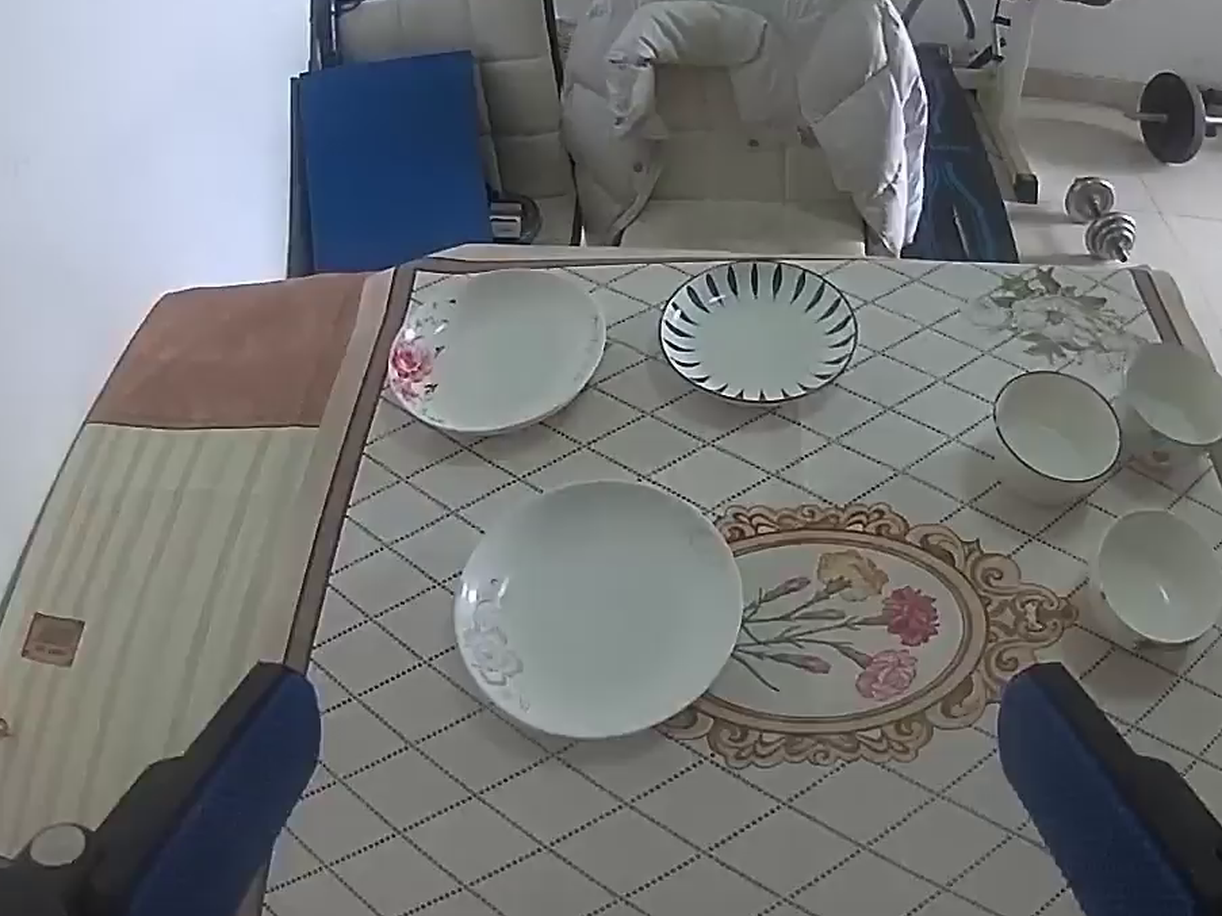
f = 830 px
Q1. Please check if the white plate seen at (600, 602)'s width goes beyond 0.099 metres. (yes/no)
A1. yes

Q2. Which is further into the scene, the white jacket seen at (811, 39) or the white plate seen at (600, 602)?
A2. the white jacket

